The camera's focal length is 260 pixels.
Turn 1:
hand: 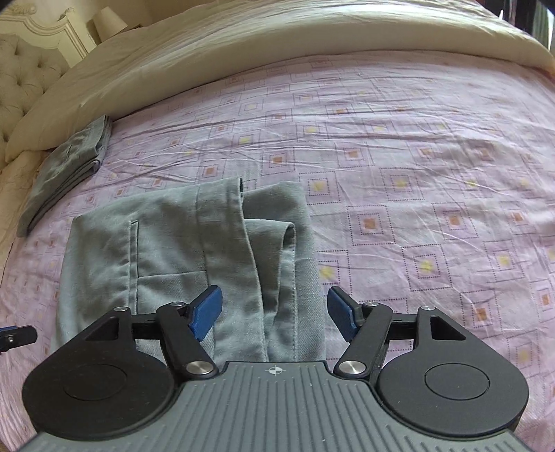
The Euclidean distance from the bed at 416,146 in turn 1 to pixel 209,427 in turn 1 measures 0.285 m.
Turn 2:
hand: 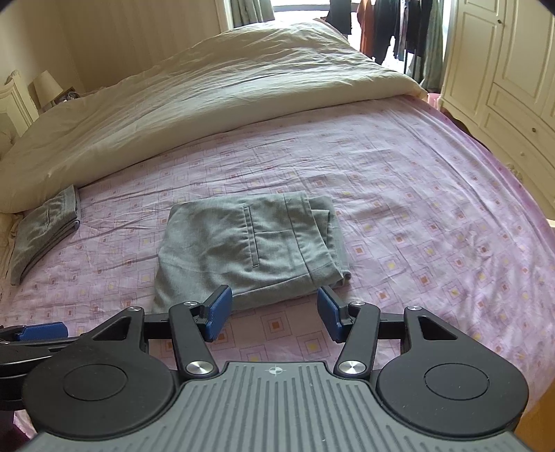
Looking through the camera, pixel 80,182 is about 0.608 m away.
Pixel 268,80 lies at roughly 0.722 m from the camera.
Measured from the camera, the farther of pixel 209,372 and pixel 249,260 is pixel 249,260.
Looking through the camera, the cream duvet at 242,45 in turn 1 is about 0.391 m away.
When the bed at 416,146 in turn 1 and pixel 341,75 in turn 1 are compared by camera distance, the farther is pixel 341,75 in turn 1.
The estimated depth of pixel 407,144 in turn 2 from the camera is 0.564 m.
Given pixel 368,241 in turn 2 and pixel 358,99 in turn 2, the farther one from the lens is pixel 358,99 in turn 2.
